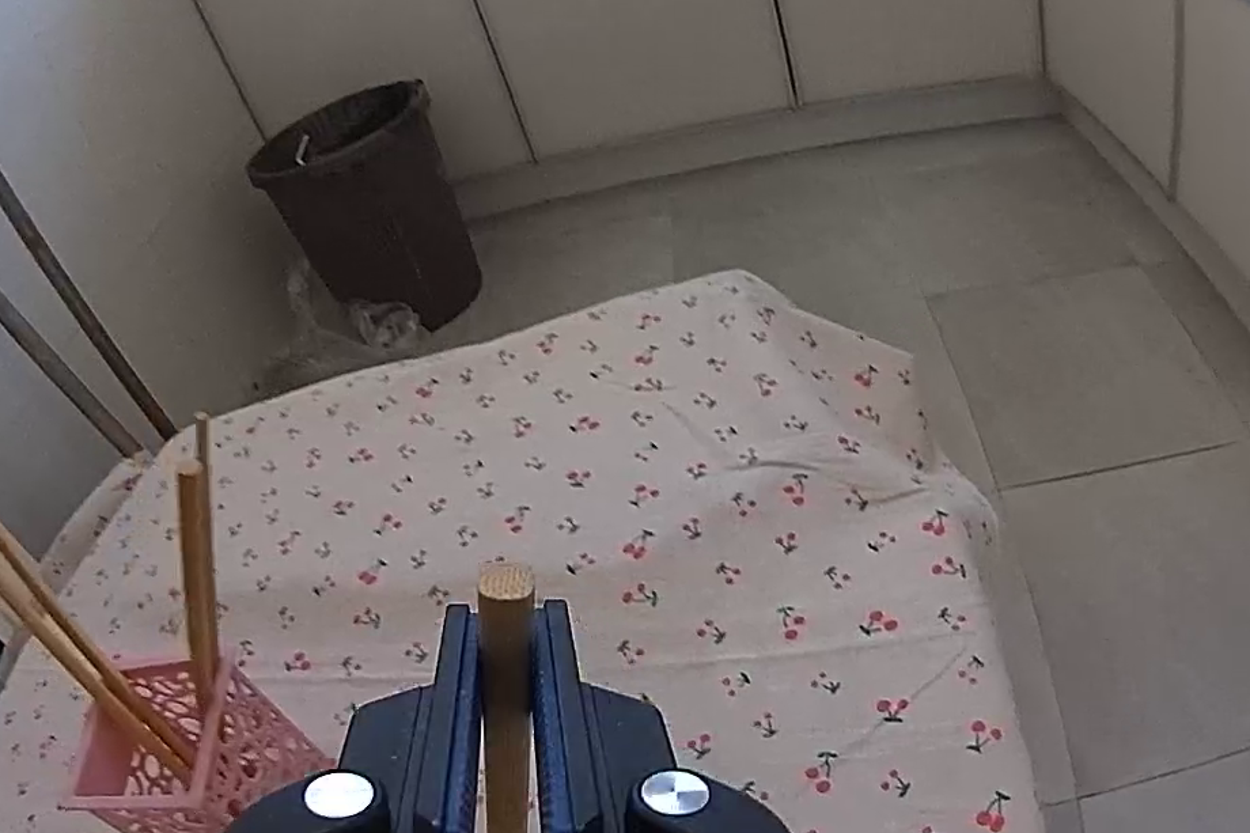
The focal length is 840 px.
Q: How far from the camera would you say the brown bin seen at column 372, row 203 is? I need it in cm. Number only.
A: 100.0
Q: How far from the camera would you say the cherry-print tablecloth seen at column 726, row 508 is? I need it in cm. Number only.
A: 41.2
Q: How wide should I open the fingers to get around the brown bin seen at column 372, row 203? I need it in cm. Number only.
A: 21.7
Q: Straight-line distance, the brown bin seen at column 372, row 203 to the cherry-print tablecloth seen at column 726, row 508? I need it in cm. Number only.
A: 72.3
